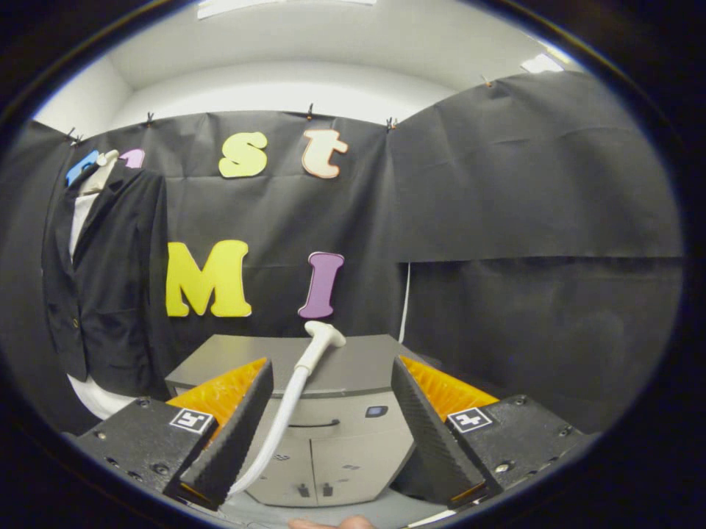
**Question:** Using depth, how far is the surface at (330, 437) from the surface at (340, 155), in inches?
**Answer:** approx 43.6 in

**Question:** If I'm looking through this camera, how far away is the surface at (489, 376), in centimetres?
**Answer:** Approximately 56.9 cm.

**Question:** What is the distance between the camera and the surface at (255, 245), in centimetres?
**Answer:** Approximately 81.1 cm.

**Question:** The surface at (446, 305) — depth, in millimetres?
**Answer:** That's 775 mm.

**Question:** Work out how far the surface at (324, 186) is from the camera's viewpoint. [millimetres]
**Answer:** 906 mm or so.

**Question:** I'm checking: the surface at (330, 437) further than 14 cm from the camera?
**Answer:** yep

